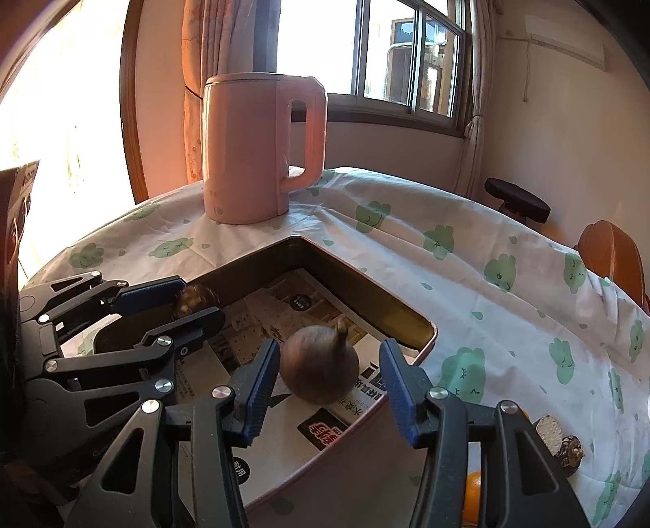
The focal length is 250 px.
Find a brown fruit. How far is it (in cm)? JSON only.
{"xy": [319, 364], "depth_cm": 13.1}
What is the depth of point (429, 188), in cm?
32.2
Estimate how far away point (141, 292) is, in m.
0.12
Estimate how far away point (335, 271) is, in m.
0.20
